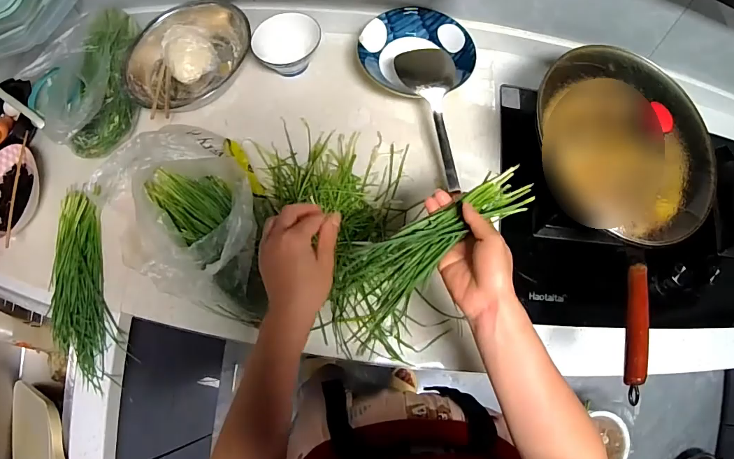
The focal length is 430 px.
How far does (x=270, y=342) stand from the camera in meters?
0.391

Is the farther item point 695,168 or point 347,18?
point 347,18

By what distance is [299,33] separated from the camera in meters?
0.697

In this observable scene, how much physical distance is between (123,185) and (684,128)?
0.951 m

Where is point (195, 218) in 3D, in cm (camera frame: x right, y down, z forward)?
(-27.7, -1.5, 65.6)

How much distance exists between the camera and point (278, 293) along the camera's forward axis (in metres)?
0.405

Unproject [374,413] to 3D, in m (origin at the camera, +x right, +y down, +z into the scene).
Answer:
(0.009, 0.223, 0.490)

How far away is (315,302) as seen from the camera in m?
0.411

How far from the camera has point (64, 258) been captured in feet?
2.080

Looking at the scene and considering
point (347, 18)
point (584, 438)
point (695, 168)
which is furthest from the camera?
point (347, 18)

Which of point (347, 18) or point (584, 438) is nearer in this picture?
point (584, 438)

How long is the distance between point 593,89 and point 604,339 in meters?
0.392

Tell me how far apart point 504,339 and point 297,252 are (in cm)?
21.5

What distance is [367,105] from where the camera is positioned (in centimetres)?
74.4

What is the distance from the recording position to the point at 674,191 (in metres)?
0.512

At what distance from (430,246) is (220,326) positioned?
0.398 metres

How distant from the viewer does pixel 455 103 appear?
768mm

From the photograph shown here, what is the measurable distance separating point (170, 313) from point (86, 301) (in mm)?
166

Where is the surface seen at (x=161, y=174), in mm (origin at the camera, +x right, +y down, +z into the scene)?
(-364, -94, 699)

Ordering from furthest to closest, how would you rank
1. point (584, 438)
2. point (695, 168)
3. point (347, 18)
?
point (347, 18) → point (695, 168) → point (584, 438)

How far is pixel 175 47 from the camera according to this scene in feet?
2.337

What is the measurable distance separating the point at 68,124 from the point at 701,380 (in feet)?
7.217
